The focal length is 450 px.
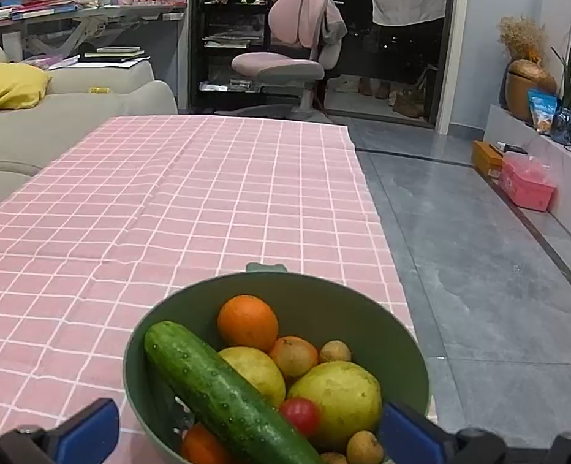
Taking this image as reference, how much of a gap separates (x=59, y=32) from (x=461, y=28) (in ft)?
7.872

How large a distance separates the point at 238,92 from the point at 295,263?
249.9cm

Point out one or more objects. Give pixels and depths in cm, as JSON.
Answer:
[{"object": "green bowl", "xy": [404, 367], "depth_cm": 30.3}]

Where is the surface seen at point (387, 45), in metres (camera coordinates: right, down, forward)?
(0.856, -1.563, 3.545)

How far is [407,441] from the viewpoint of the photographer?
113 mm

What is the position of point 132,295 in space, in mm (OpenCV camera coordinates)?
(-159, 64, 455)

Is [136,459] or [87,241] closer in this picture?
[136,459]

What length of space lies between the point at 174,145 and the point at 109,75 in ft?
2.705

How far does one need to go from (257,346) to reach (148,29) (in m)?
2.841

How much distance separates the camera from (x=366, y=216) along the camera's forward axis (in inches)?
26.64

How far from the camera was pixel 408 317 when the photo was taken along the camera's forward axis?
0.463 meters

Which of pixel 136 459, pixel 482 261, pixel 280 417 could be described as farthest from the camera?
pixel 482 261

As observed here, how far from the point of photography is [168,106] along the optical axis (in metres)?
1.724

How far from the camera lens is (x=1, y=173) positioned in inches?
31.27

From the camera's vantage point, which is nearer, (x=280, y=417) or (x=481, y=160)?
(x=280, y=417)

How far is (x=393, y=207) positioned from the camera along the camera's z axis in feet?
5.823

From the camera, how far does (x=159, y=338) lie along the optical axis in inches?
11.04

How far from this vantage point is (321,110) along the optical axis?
257.3cm
